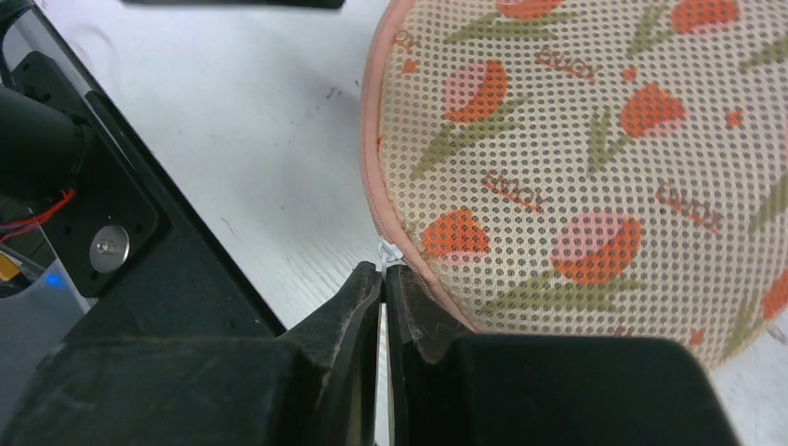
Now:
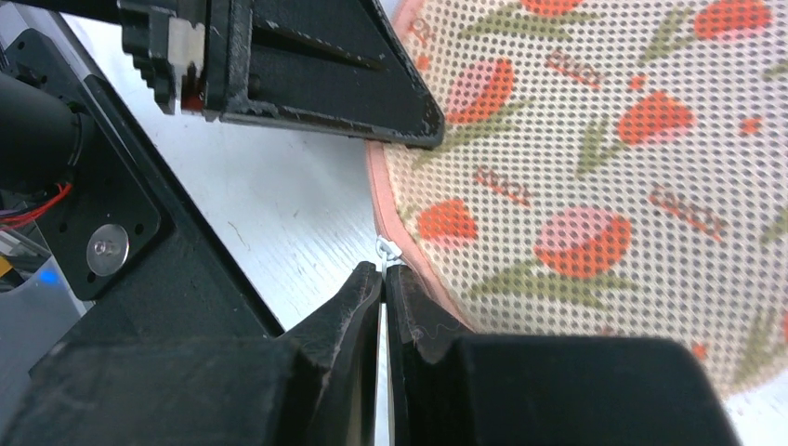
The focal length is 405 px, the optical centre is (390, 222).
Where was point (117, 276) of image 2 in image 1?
[119, 273]
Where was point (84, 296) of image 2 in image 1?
[87, 293]
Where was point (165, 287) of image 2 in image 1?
[164, 282]
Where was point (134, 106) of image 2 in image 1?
[131, 117]
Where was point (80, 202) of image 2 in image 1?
[82, 207]
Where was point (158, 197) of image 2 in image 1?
[156, 199]
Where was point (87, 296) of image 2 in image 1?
[91, 293]
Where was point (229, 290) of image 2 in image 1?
[224, 281]
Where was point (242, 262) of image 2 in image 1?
[236, 255]
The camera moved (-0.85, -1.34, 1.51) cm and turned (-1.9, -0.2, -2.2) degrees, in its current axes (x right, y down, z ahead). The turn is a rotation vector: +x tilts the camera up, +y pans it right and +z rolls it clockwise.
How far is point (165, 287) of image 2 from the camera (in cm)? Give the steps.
In image 1: (164, 282)
Lens distortion: small
Without the rotation = (164, 282) rotated by (1.9, 0.2, 2.2) degrees = (165, 260)
Disparity in y = 260 - 287 = -27 px
Pixels from centre = 260 - 222 = 38 px
Depth = (focal length * move down - pixels from centre * move ahead) / disparity = (405 * (-1.34) - 38 * 1.51) / (-27) = (-542.7 - 57.38) / (-27) = -600.08 / (-27) = 22.2 cm
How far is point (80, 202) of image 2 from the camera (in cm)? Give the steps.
In image 1: (82, 207)
Lens distortion: small
Without the rotation = (82, 207) rotated by (1.9, 0.2, 2.2) degrees = (85, 182)
Disparity in y = 182 - 202 = -20 px
Pixels from centre = 182 - 222 = -40 px
Depth = (focal length * move down - pixels from centre * move ahead) / disparity = (405 * (-1.34) - (-40) * 1.51) / (-20) = (-542.7 - (-60.4)) / (-20) = -482.3 / (-20) = 24.1 cm
